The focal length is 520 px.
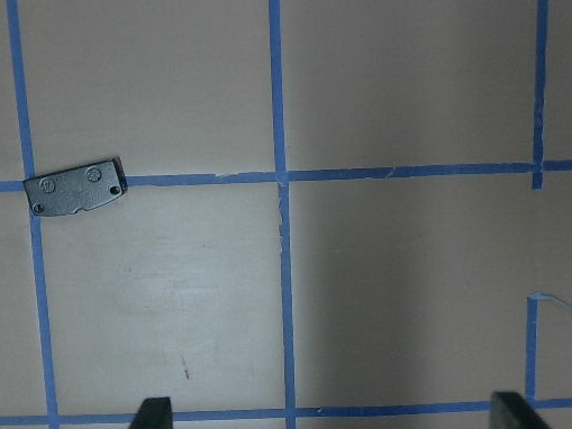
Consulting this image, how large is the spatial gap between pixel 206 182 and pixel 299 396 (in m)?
0.235

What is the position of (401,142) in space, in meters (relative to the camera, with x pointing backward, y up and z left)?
(-0.495, 0.069, -0.110)

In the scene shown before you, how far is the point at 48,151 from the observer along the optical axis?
19.61 inches

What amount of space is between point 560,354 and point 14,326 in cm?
54.6

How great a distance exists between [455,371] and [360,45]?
332 millimetres

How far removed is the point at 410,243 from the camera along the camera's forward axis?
19.94 inches

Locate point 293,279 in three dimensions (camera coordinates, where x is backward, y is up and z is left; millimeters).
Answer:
(-512, -64, -8)

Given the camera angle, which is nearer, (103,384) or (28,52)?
(28,52)

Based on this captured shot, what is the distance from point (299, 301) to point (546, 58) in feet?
1.071

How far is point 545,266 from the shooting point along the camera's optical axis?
508 millimetres

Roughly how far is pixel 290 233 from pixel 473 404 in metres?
0.256

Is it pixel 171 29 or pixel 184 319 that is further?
pixel 184 319

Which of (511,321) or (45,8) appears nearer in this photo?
(45,8)

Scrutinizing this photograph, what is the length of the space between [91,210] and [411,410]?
37.6 centimetres

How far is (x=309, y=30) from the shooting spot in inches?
19.00

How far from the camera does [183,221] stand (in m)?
0.506

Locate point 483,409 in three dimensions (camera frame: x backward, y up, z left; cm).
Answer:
(-52.6, -19.8, -20.1)

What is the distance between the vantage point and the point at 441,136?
494 millimetres

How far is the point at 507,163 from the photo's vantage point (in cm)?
49.6

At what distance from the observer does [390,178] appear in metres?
0.499

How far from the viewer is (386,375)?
1.716ft
